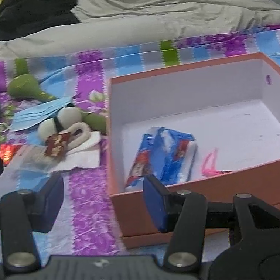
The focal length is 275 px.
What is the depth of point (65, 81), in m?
0.831
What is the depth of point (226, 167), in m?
0.442
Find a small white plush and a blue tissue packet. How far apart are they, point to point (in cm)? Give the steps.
Small white plush: at (61, 121), depth ≈ 59.9 cm
Blue tissue packet: at (163, 156), depth ≈ 44.1 cm
Difference in the image plane ≈ 19.7 cm
Depth difference = 59.9 − 44.1 = 15.8 cm
Total distance = √(difference in the image plane² + depth difference²) = √(19.7² + 15.8²) = 25.3 cm
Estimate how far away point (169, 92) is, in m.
0.571
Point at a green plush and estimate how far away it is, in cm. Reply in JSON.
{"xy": [28, 88], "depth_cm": 80.6}
